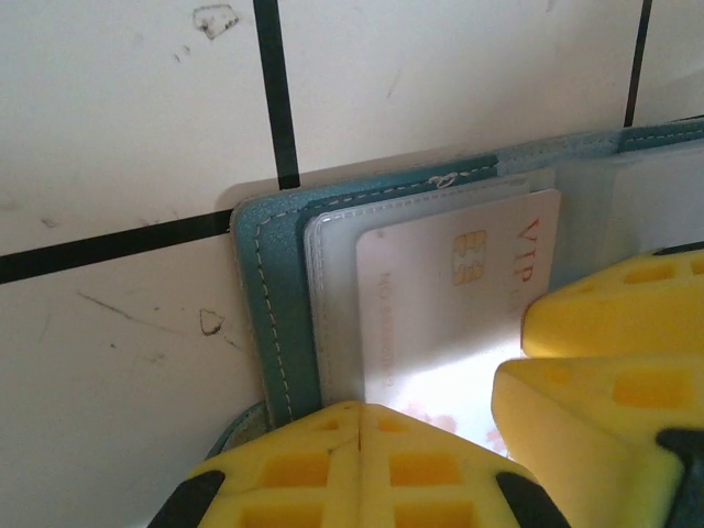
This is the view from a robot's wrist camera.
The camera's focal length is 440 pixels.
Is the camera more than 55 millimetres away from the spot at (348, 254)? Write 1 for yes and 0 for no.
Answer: 1
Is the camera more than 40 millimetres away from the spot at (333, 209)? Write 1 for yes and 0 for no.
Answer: 1
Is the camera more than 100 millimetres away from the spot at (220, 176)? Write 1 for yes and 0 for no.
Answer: 0
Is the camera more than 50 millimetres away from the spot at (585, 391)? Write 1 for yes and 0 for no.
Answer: 1
